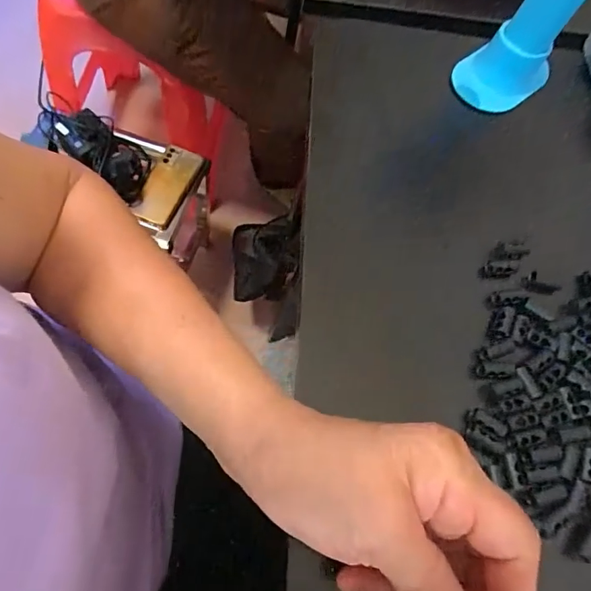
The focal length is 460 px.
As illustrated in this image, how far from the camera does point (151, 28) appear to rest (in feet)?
2.259

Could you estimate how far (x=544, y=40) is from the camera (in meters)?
0.348

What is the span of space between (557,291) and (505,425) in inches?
3.98

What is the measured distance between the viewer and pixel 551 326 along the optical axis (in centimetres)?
29.6

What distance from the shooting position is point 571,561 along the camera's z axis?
9.87 inches

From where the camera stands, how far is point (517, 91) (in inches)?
14.59

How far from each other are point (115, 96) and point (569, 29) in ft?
4.130

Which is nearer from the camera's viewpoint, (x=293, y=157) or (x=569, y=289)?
(x=569, y=289)

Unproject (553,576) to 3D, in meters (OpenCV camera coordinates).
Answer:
(0.128, 0.143, 0.247)

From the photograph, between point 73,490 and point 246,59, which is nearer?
point 73,490

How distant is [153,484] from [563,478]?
0.781 ft

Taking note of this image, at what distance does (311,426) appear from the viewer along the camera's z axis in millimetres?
198

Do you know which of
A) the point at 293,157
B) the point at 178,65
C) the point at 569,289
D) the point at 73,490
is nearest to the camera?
the point at 73,490

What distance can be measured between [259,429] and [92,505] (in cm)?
9.4

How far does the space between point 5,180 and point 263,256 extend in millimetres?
569

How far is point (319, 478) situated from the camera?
181 mm

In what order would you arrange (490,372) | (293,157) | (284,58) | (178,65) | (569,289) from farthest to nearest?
(293,157), (178,65), (284,58), (569,289), (490,372)

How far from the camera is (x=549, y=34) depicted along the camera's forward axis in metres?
0.345

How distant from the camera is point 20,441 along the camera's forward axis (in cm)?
17.9

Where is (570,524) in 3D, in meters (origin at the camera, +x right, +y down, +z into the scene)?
(0.137, 0.117, 0.251)

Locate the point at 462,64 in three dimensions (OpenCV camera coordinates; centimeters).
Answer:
(12.5, -17.8, 38.2)

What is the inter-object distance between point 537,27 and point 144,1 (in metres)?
0.554

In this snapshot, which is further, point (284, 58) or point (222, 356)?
point (284, 58)
